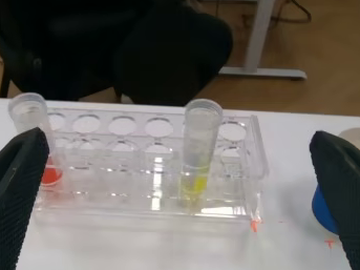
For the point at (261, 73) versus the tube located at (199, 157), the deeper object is the point at (261, 73).
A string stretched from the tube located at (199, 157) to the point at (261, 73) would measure 1575mm.
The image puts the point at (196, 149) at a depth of 296mm.
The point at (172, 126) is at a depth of 363mm.
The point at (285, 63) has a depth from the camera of 1942mm.
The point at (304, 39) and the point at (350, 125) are 1840mm apart.
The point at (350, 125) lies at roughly 472mm from the camera.
